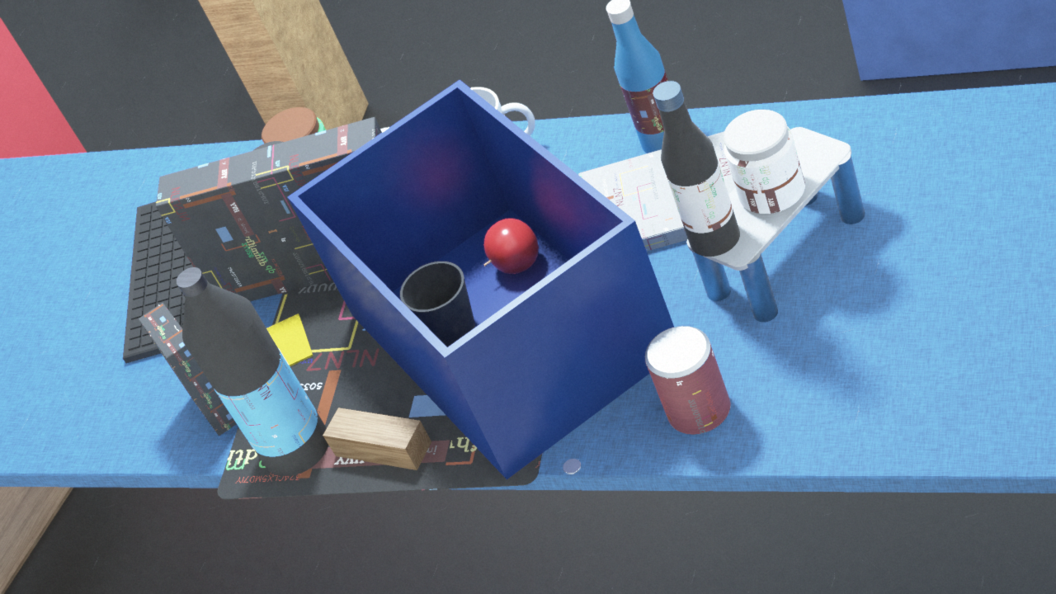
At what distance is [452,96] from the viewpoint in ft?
7.45

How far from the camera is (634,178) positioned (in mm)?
2356

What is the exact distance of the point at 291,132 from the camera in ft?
8.12

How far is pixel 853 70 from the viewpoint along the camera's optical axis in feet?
11.48

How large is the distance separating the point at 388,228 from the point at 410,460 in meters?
0.33

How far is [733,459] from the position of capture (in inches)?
80.04

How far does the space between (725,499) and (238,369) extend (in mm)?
1078

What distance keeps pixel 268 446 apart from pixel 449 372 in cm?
30.3

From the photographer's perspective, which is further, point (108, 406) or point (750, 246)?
point (108, 406)

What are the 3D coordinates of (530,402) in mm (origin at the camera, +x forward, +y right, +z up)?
(2066, 3, -118)

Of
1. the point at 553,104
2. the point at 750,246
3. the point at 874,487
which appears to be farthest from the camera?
the point at 553,104

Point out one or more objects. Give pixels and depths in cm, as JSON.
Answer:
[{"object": "cup", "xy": [440, 300], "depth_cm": 230.0}]

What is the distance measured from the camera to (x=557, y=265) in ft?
7.61

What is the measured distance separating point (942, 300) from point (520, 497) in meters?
1.11

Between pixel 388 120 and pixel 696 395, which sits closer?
pixel 696 395

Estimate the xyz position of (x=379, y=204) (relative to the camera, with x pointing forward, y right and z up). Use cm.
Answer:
(229.1, -18.6, 11.6)

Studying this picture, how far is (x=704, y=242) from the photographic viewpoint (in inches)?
82.44

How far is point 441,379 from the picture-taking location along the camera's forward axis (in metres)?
2.06
